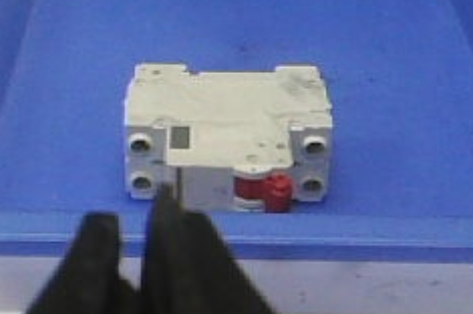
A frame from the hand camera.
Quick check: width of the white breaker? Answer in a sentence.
The width across the white breaker works out to 2.9 inches.
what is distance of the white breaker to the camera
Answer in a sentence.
The depth of the white breaker is 13.8 inches.
